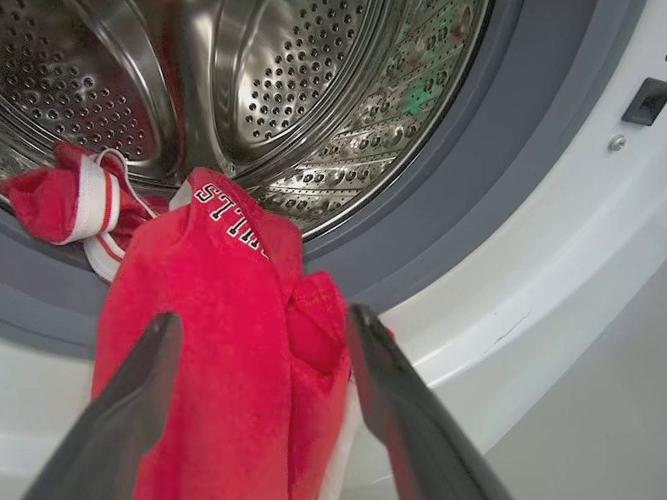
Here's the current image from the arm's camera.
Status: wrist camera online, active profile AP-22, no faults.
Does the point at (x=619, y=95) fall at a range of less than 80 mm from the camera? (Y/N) N.
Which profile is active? AP-22
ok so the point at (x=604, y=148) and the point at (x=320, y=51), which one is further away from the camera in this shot The point at (x=320, y=51).
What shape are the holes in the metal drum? Small and round
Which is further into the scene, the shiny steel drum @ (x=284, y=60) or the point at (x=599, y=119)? The more distant is the shiny steel drum @ (x=284, y=60).
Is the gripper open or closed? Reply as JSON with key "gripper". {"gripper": "open"}
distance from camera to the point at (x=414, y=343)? That's 276 mm.
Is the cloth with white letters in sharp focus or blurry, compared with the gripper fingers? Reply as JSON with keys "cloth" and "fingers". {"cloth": "sharper", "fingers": "blurrier"}
